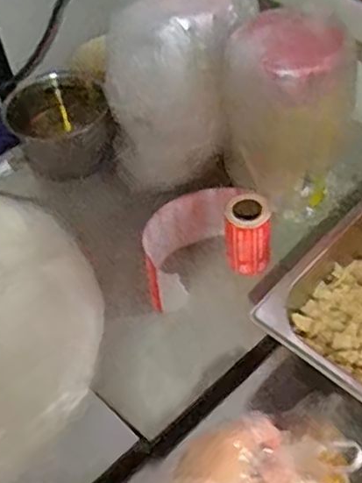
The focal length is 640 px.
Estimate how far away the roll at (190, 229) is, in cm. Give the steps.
Edges: (142, 247), (270, 247)
Real span: about 13.8 cm
Apparent span = 270 - 142 = 128 px
Distance from the camera = focal length * real span / apparent span = 640 * 13.8 / 128 = 69.0 cm
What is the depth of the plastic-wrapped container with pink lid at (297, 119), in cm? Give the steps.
Edges: (278, 8), (278, 206)
Real span: about 20.8 cm
Apparent span = 206 - 8 = 198 px
Distance from the camera = focal length * real span / apparent span = 640 * 20.8 / 198 = 67.2 cm
